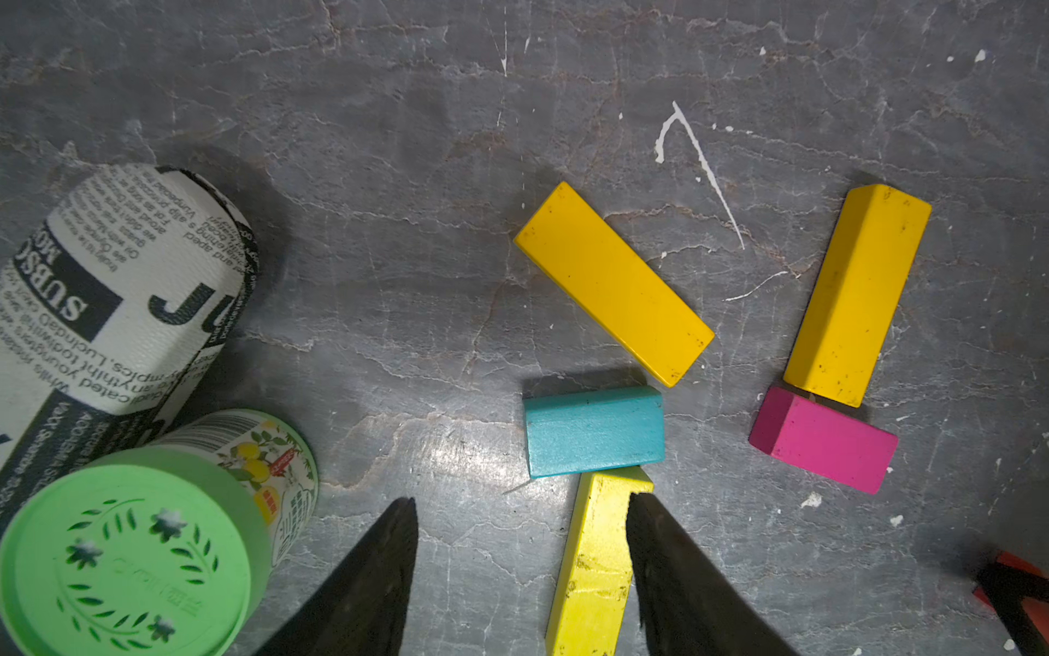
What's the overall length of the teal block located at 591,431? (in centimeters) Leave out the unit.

6.0

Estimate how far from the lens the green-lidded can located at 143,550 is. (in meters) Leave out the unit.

0.109

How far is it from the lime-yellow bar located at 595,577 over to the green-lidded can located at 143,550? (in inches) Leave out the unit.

6.4

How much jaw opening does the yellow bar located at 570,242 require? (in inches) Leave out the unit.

1.2

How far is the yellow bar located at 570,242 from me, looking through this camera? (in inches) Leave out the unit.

5.9

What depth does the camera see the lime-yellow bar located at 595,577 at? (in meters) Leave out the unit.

0.165

